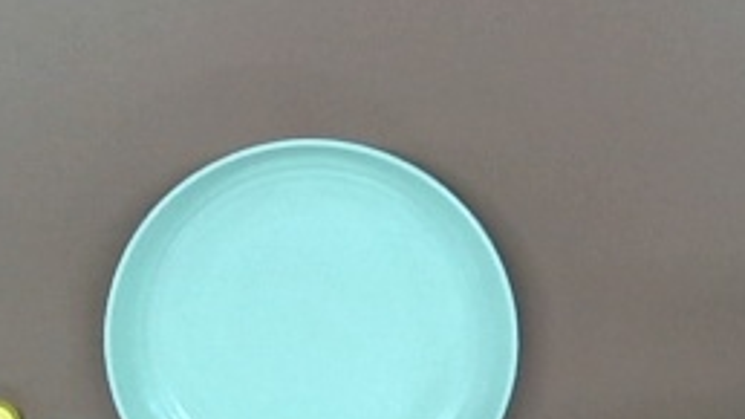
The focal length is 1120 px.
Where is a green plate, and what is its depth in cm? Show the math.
Pixel: (310, 342)
Edge pixels: (105, 340), (518, 340)
Span in the image = 518 - 105 = 413 px
Real span ≈ 19.8 cm
Distance = focal length × real span / span in the image = 1120 × 19.8 / 413 = 53.7 cm
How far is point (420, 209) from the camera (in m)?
0.543
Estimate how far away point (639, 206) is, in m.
0.552
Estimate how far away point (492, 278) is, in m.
0.536
